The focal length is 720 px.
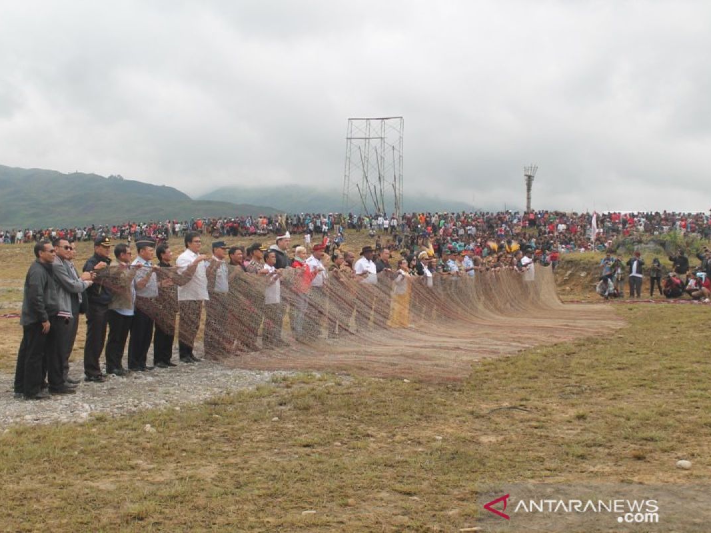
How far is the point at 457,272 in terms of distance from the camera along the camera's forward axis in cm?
1806

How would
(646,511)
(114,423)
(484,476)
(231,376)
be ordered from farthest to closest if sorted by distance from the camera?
(231,376) > (114,423) > (484,476) > (646,511)

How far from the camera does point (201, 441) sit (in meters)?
6.45

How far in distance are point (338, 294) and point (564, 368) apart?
432 cm

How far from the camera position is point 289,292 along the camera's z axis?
11.7 metres

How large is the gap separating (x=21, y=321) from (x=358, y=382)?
13.1 ft

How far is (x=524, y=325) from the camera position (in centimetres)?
1603

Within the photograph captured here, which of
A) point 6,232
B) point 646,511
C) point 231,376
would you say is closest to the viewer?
point 646,511

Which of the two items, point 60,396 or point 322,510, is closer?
point 322,510

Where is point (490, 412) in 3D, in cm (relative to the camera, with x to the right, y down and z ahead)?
(139, 150, 739)

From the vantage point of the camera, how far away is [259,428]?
6864 mm

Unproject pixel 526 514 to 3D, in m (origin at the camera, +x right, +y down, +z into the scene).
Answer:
(1.09, 1.59, 4.59)

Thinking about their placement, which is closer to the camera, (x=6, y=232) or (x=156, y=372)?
(x=156, y=372)

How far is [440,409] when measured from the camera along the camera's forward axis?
7.52m

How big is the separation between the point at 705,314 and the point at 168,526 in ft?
53.1

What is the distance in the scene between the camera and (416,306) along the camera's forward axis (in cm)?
1554

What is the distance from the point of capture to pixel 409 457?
586 centimetres

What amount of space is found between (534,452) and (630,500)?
1.28 m

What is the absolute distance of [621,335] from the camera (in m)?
13.9

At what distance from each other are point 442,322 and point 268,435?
9.96 m

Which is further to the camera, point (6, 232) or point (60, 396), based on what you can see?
point (6, 232)

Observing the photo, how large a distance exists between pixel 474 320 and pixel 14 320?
1098 centimetres

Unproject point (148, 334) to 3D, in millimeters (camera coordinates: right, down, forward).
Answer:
(-2875, 942, 10001)
